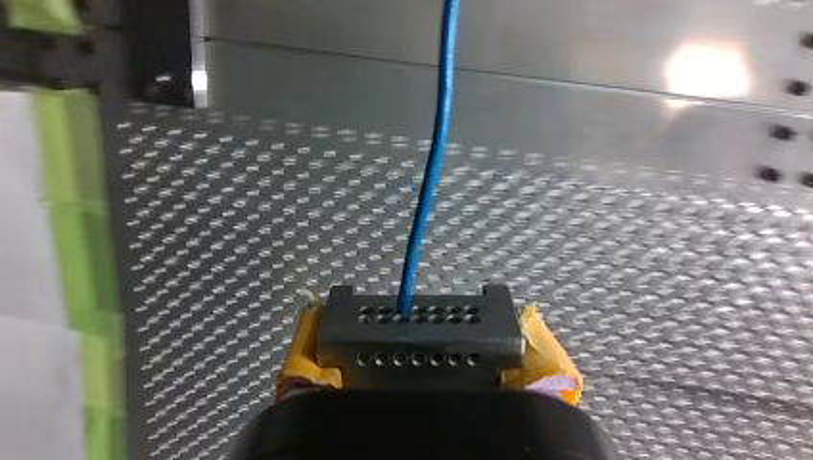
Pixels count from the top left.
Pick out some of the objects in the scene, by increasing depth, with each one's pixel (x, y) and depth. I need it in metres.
1. black metal bracket: [129, 48], 0.422 m
2. green tape: [69, 121], 0.447 m

